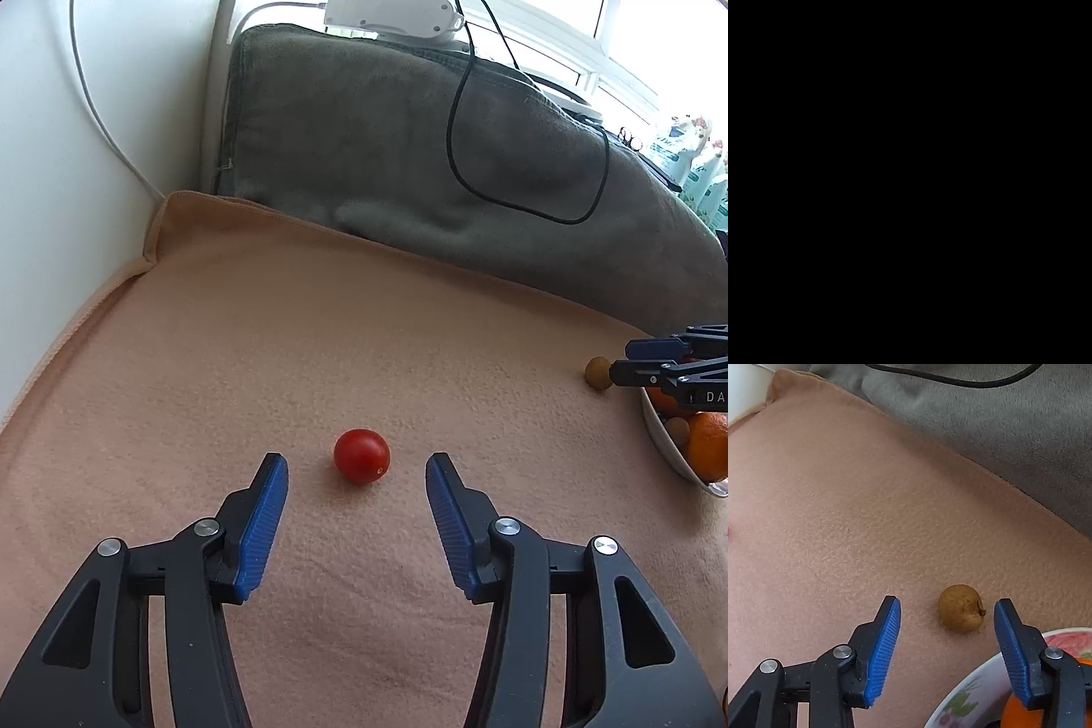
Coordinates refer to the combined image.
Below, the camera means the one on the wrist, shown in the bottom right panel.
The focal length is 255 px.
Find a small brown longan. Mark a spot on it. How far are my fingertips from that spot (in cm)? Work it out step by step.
Where the fingertips would meet: at (946, 609), depth ≈ 12.9 cm
Small brown longan: at (960, 607), depth ≈ 13.9 cm
Forward = object depth − fingertip depth = 13.9 − 12.9 = 1.0 cm
Right of the fingertips ≈ 0.7 cm
Down from the fingertips ≈ 0.1 cm
Straight-line distance = √(forward² + right² + down²) = √(1.0² + 0.7² + 0.1²) = 1.2 cm
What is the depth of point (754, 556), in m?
0.166
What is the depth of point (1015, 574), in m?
0.171
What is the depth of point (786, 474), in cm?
20.7
